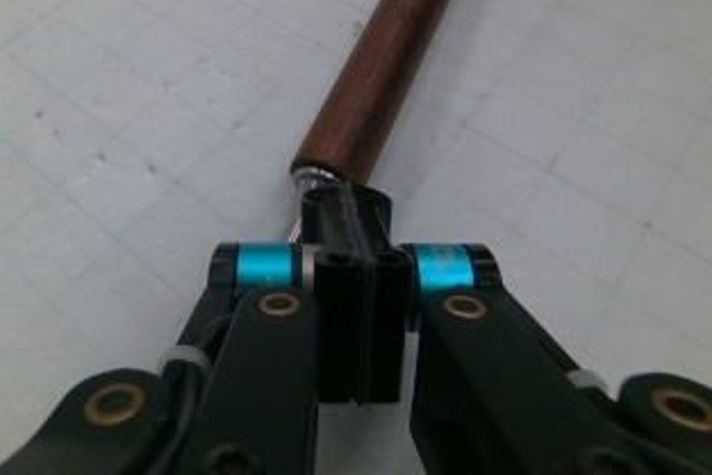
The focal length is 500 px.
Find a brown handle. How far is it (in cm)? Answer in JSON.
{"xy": [351, 126], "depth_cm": 11.3}
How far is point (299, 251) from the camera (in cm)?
8.0
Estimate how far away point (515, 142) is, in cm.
12.7
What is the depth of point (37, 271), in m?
0.114
